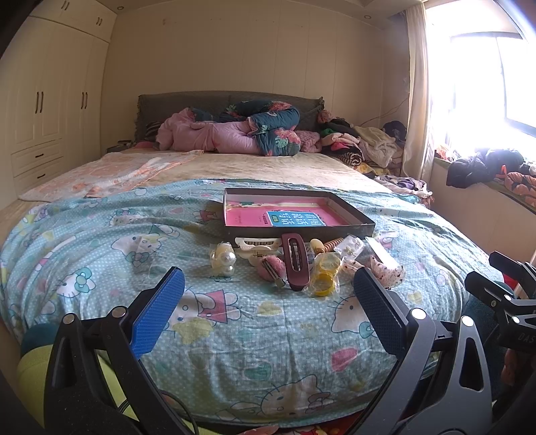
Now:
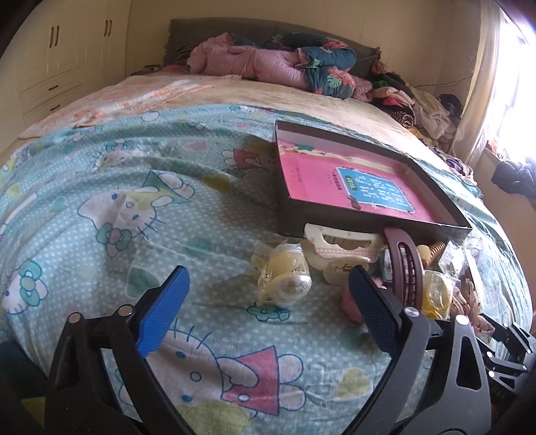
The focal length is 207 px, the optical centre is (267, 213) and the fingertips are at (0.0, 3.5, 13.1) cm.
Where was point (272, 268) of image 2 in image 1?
[216, 253]
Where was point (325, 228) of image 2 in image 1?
[246, 238]
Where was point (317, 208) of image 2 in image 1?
[242, 229]
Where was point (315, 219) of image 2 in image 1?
[241, 235]
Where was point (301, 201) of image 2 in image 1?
[232, 226]
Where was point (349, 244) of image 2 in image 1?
[260, 244]
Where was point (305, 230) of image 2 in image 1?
[235, 240]
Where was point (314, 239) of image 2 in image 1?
[239, 243]
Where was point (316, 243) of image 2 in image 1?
[240, 244]
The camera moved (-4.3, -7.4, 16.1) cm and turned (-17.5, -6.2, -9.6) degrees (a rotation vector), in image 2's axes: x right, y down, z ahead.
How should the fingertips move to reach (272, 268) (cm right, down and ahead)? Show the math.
In image 1: (216, 253)
Lens distortion: small
With the camera's turn undone = (216, 253) rotated by (17.5, 6.2, 9.6) degrees = (239, 182)
Parallax in y = 182 - 268 = -86 px
Pixels from centre = 182 - 213 = -31 px
Depth = (focal length * move down - pixels from centre * move ahead) / parallax = (207 * (-7.4) - (-31) * 16.1) / (-86) = (-1531.8 - (-499.1)) / (-86) = -1032.7 / (-86) = 12.0 cm
Right of the camera = (x - centre x) * depth / focal length = (272 - 267) * 12.0 / 207 = 0.3 cm
Down from the camera = (y - centre y) * depth / focal length = (268 - 213) * 12.0 / 207 = 3.2 cm
Offset = (right, down, depth) - fingertips = (0.3, 3.2, 12.0) - (0.0, 3.5, 13.1) = (0.3, -0.3, -1.1) cm
If I closed now, would that point be between the fingertips? yes
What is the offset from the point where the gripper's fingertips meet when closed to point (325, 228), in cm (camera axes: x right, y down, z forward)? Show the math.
In image 1: (246, 238)
Lens distortion: small
With the camera's turn undone = (246, 238) rotated by (17.5, 6.2, 9.6) degrees = (270, 172)
Parallax in y = 172 - 228 = -56 px
Pixels from centre = 172 - 213 = -41 px
Depth = (focal length * move down - pixels from centre * move ahead) / parallax = (207 * (-7.4) - (-41) * 16.1) / (-56) = (-1531.8 - (-660.1)) / (-56) = -871.7 / (-56) = 15.6 cm
Right of the camera = (x - centre x) * depth / focal length = (325 - 267) * 15.6 / 207 = 4.4 cm
Down from the camera = (y - centre y) * depth / focal length = (228 - 213) * 15.6 / 207 = 1.1 cm
Offset = (right, down, depth) - fingertips = (4.4, 1.1, 15.6) - (0.0, 3.5, 13.1) = (4.4, -2.4, 2.5) cm
If I closed now, would that point be between the fingertips? no
